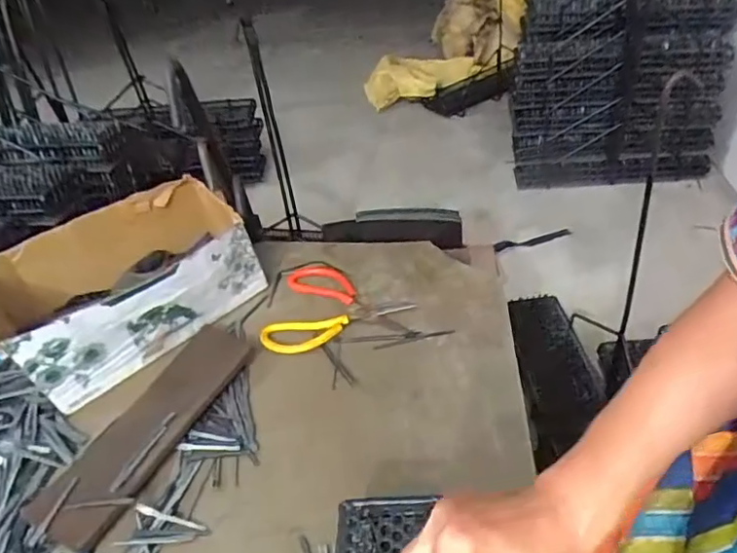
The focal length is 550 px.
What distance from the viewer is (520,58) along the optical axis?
1.499 metres

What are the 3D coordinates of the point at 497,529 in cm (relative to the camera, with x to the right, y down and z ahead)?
(7.4, 14.4, 31.1)

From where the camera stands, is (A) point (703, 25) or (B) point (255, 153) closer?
(A) point (703, 25)

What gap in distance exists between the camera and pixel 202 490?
0.545 m

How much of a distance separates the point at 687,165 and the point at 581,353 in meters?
0.829

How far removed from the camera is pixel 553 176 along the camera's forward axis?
1.682 metres

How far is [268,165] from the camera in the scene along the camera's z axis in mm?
2330

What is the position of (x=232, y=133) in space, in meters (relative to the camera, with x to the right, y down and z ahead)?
(-0.534, -0.563, 2.227)

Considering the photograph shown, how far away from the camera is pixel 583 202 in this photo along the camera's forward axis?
164.2 cm

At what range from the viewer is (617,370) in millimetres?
1116

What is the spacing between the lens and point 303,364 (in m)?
0.642

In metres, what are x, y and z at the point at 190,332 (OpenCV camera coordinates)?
(-0.219, 0.069, 0.702)

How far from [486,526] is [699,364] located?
0.568 feet

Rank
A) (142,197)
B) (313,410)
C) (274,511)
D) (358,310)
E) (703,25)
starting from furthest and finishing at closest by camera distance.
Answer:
(703,25)
(142,197)
(358,310)
(313,410)
(274,511)

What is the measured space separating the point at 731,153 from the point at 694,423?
1376mm

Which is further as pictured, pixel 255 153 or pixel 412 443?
pixel 255 153

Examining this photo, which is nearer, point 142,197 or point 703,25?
point 142,197

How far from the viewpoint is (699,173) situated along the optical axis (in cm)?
159.5

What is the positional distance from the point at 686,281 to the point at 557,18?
0.805 meters

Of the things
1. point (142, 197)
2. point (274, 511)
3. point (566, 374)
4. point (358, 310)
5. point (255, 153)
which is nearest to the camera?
point (274, 511)

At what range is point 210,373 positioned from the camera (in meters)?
0.658

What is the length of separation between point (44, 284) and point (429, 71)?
6.224ft

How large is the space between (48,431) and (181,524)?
0.209 meters
